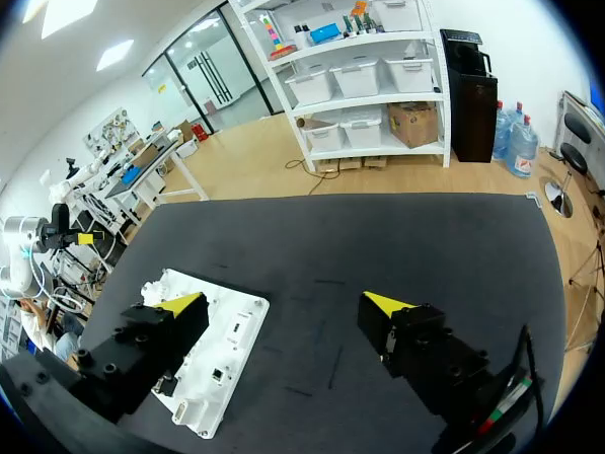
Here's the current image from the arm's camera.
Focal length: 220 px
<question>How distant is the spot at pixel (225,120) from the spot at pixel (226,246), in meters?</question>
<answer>I'd say 3.611 m.</answer>
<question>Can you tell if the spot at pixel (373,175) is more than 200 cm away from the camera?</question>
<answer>no</answer>
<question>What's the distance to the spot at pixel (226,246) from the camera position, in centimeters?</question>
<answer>Roughly 42.0 cm from the viewpoint.</answer>
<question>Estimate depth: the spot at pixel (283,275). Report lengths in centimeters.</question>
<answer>It's about 32.9 cm away.</answer>
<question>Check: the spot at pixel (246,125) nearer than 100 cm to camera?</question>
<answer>no</answer>
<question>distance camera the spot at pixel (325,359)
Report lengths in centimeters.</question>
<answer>Estimated at 22.4 cm.</answer>
